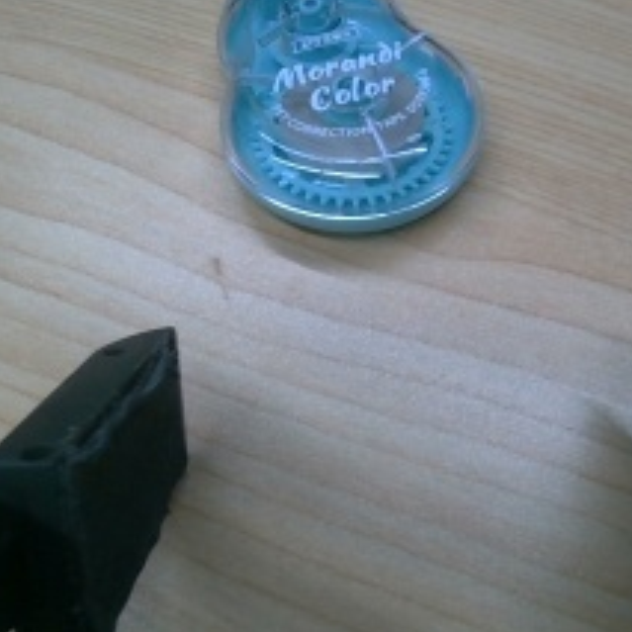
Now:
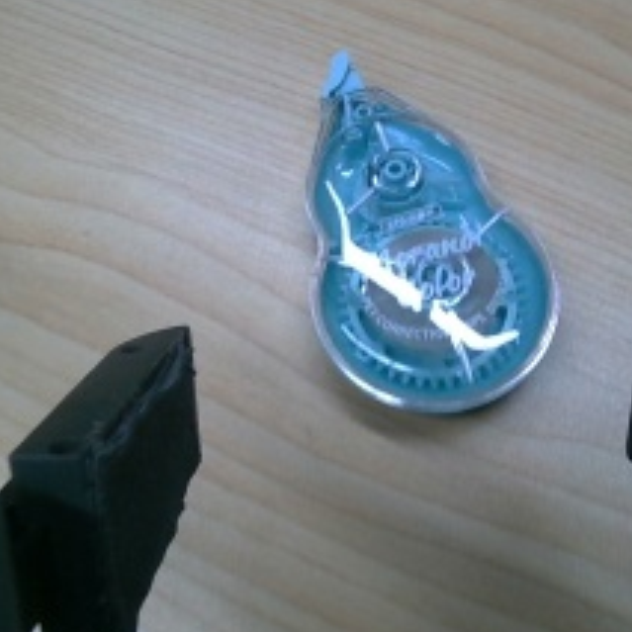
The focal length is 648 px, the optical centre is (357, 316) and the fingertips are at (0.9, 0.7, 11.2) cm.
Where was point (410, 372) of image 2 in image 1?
[330, 193]
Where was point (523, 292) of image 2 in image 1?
[449, 121]
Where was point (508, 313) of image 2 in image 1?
[435, 139]
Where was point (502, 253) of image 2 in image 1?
[427, 89]
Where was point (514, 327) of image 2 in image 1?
[442, 152]
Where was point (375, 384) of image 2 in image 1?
[293, 204]
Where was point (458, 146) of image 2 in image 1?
out of view
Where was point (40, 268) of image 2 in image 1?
out of view
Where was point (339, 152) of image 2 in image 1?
out of view
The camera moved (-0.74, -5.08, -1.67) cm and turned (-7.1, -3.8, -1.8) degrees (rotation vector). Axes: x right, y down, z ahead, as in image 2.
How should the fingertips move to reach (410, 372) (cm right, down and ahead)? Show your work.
Match in image 1: (330, 193)
Lens distortion: small
With the camera's turn undone = (330, 193) rotated by (7.1, 3.8, 1.8) degrees = (378, 107)
Disparity in y = 107 − 372 = -265 px
Pixels from centre = 107 − 316 = -209 px
Depth = (focal length × move down − pixels from centre × move ahead) / disparity = (648 × (-5.08) − (-209) × (-1.67)) / (-265) = (-3291.84 − 349.03) / (-265) = -3640.87 / (-265) = 13.7 cm
Right of the camera = (x − centre x) × depth / focal length = (410 − 357) × 13.7 / 648 = 1.1 cm
Down from the camera = (y − centre y) × depth / focal length = (372 − 316) × 13.7 / 648 = 1.2 cm
From the fingertips = (right, down, depth) − fingertips = (1.1, 1.2, 13.7) − (0.9, 0.7, 11.2) = (0.2, 0.5, 2.5) cm
Between the fingers? no
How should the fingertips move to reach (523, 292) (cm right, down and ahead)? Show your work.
Match in image 1: (449, 121)
Lens distortion: small
With the camera's turn undone = (449, 121) rotated by (7.1, 3.8, 1.8) degrees = (507, 30)
Disparity in y = 30 − 292 = -262 px
Pixels from centre = 30 − 316 = -286 px
Depth = (focal length × move down − pixels from centre × move ahead) / disparity = (648 × (-5.08) − (-286) × (-1.67)) / (-262) = (-3291.84 − 477.62) / (-262) = -3769.46 / (-262) = 14.4 cm
Right of the camera = (x − centre x) × depth / focal length = (523 − 357) × 14.4 / 648 = 3.7 cm
Down from the camera = (y − centre y) × depth / focal length = (292 − 316) × 14.4 / 648 = -0.5 cm
From the fingertips = (right, down, depth) − fingertips = (3.7, -0.5, 14.4) − (0.9, 0.7, 11.2) = (2.8, -1.2, 3.2) cm
Between the fingers? no
